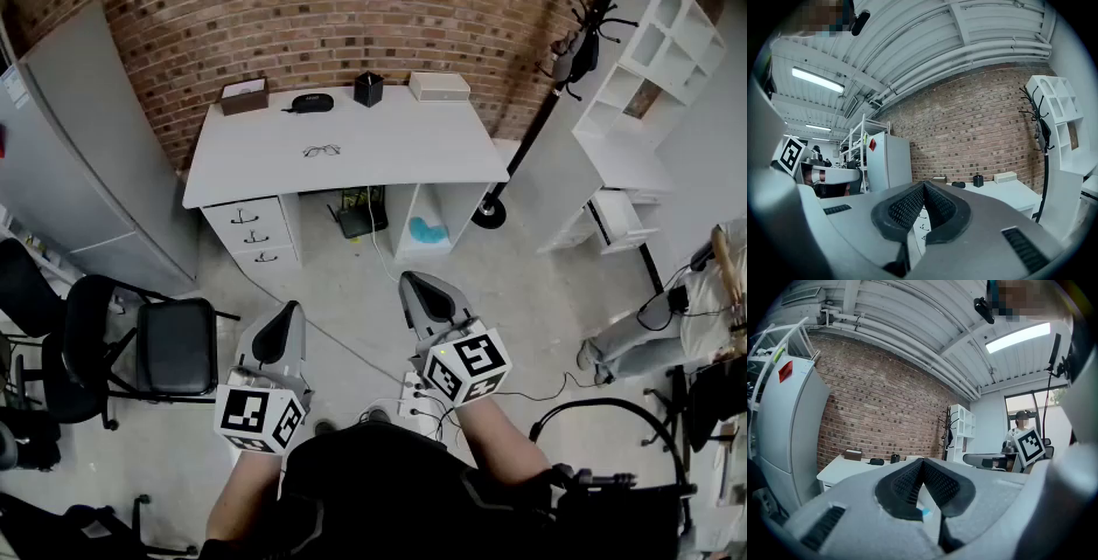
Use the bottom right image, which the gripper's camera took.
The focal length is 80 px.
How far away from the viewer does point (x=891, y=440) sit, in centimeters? 114.7 centimeters
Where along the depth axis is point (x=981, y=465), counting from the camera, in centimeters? 14.7 centimeters
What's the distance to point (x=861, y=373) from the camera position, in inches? 38.0 inches
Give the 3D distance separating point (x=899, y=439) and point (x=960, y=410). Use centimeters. 137.3 centimeters
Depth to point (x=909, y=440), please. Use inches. 51.5 inches
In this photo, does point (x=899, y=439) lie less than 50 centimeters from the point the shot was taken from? no
